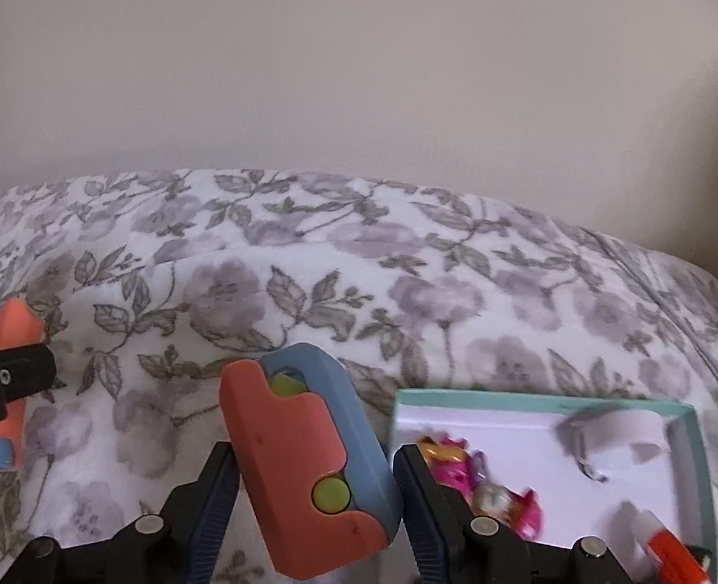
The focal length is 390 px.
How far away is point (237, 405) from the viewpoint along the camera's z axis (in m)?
0.105

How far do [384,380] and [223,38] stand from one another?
37.0 cm

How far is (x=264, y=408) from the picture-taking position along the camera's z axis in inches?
4.14

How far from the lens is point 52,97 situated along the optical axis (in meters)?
0.372

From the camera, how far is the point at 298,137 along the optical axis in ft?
1.273

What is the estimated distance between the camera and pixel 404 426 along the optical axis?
20.8 centimetres

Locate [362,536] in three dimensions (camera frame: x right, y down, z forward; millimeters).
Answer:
(2, 63, 87)

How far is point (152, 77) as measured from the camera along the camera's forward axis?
0.357 metres

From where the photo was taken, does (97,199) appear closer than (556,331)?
No

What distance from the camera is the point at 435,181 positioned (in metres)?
0.394

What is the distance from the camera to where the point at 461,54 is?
30.9 cm

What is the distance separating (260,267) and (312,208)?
0.095 meters

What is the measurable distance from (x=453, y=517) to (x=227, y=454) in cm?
6.7

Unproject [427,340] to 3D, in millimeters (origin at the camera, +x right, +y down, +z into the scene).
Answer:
(46, 32, 253)

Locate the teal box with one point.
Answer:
(687, 454)

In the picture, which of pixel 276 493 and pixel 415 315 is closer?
pixel 276 493

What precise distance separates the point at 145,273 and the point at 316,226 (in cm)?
15.2

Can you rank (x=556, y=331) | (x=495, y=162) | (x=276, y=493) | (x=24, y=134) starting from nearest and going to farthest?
(x=276, y=493) → (x=556, y=331) → (x=495, y=162) → (x=24, y=134)
